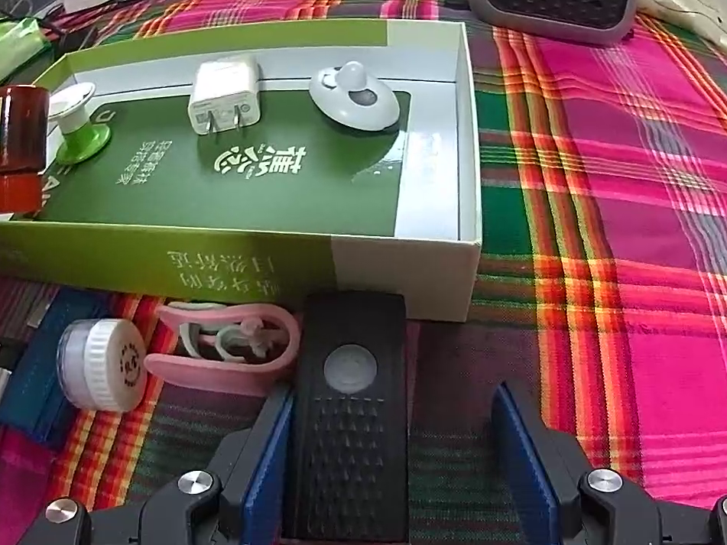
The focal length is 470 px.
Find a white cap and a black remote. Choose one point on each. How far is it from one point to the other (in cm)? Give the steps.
White cap: pixel (98, 351), depth ≈ 10.5 cm
Black remote: pixel (345, 489), depth ≈ 9.3 cm
Offset across the image ≈ 7.2 cm
Depth offset = 10.5 − 9.3 = 1.2 cm
Distance = √(offset across the image² + depth offset²) = √(7.2² + 1.2²) = 7.3 cm
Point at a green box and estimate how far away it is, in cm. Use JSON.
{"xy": [421, 251], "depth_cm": 11.7}
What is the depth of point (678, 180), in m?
0.184
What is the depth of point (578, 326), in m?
0.140
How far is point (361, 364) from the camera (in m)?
0.112
